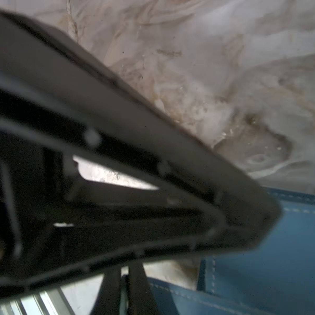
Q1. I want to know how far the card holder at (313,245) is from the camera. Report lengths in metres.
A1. 0.101 metres.

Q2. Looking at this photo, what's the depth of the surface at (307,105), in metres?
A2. 0.104 metres.

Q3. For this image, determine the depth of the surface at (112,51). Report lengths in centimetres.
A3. 14.0 centimetres.

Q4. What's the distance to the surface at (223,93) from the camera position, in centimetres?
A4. 11.5 centimetres.

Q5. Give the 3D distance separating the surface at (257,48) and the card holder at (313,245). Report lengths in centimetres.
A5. 9.9 centimetres.

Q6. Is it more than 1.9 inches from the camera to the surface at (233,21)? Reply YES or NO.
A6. YES.

